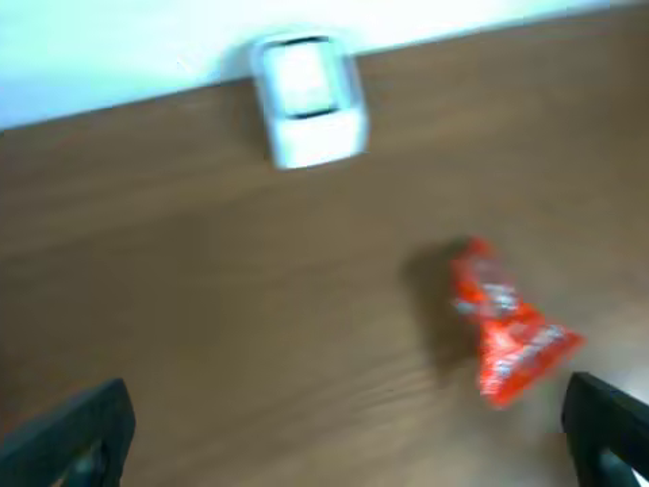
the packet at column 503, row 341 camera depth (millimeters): 409
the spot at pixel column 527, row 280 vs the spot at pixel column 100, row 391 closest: spot at pixel column 100, row 391
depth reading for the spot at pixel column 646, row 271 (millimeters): 499
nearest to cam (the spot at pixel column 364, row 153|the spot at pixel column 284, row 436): spot at pixel column 284, row 436
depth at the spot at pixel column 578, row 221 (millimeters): 515
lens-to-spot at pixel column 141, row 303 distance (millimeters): 456
